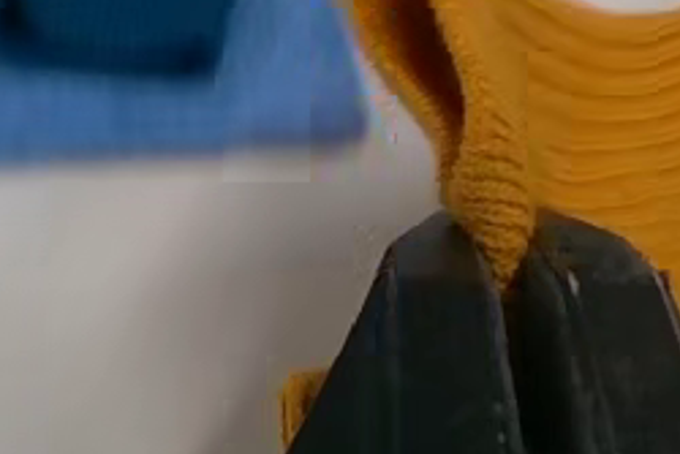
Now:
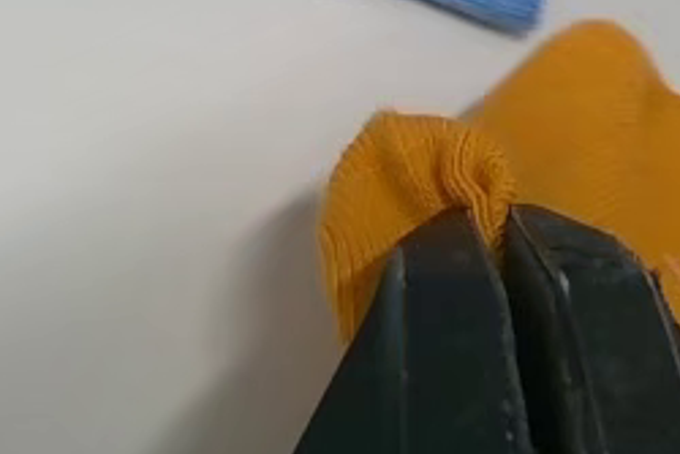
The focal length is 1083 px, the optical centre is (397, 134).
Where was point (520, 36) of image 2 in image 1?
[361, 139]
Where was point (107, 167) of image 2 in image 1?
out of view
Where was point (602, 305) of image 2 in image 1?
on the gripper
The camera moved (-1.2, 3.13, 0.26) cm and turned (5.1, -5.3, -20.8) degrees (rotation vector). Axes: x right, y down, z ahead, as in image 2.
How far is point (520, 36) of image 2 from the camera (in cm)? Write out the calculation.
Match in image 1: (361, 139)
Lens distortion: small
Without the rotation = (361, 139) rotated by (-5.1, 5.3, 20.8) degrees = (442, 239)
Parallax in y = 239 - 36 = 203 px
Pixels from centre = 239 - 134 = 105 px
Depth = (focal length · move down - pixels from centre · move ahead) / parallax = (1083 · 3.13 - 105 · 0.26) / 203 = (3389.79 - 27.3) / 203 = 3362.49 / 203 = 16.6 cm
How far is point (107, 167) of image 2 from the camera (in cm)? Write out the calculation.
Match in image 1: out of view, so can't triangulate
Depth by eye ≈ 12.3 cm
